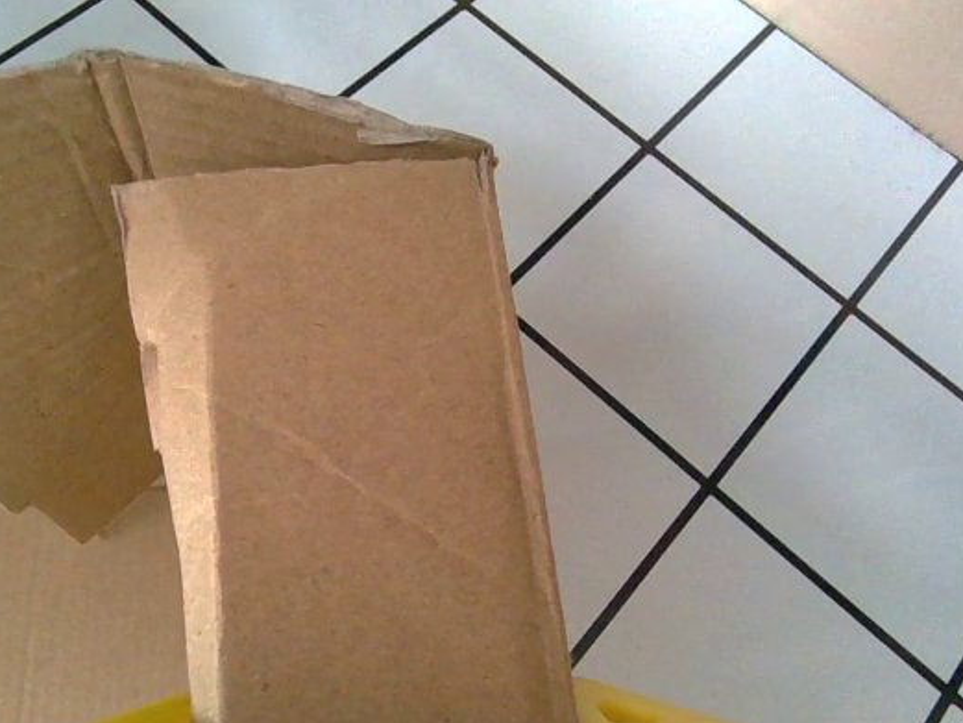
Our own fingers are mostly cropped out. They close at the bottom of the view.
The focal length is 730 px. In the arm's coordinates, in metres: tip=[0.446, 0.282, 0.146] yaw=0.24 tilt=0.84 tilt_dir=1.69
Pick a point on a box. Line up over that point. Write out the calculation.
Box: pixel (342, 496)
Spot straight below the gripper: (394, 719)
Error right in the image ≈ -0.008 m
Error up in the image ≈ 0.021 m
Image right, in the arm's axes = (cos(yaw), sin(yaw)) = (cos(0.24), sin(0.24)) = (0.971, 0.238)
Image up, in the arm's axes = (-sin(yaw), cos(yaw)) = (-0.238, 0.971)
Move = error right × image right + error up × image up = -0.008 × (0.971, 0.238) + 0.021 × (-0.238, 0.971) = (-0.013, 0.018) m
New position = tip + move = (0.446, 0.282) + (-0.013, 0.018) = (0.433, 0.300) m
Length of the move = √((-0.013)² + 0.018²) = 0.022 m
Lined up before moving (within 0.02 m)? 0.022 ≥ 0.02, so no
